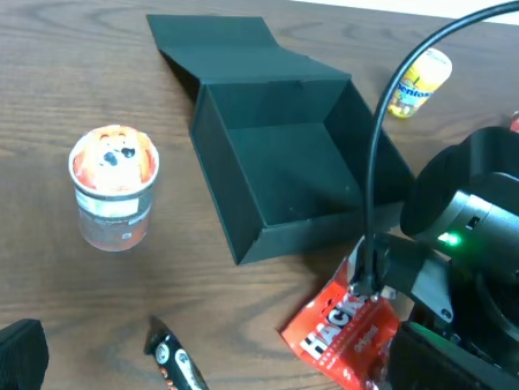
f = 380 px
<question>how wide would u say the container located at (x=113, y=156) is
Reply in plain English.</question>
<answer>Edge to edge, the container located at (x=113, y=156) spans 58 millimeters.</answer>
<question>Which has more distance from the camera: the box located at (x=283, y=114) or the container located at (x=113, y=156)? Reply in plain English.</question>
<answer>Checking the container located at (x=113, y=156) against the box located at (x=283, y=114), the farther from the camera turns out to be the box.</answer>
